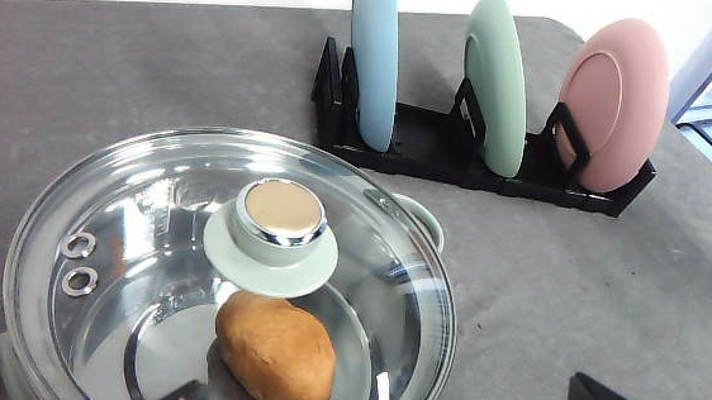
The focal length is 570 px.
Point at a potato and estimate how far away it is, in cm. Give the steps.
Position in the image: (276, 348)
Edges: (218, 311), (331, 389)
Apparent size = √((331 - 218)² + (389 - 311)²) = 137 px
Physical size ≈ 8.7 cm
Depth = focal length × physical size / apparent size = 570 × 8.7 / 137 = 36.2 cm
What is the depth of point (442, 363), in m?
0.342
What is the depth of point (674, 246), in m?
0.764
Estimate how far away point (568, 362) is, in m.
0.565
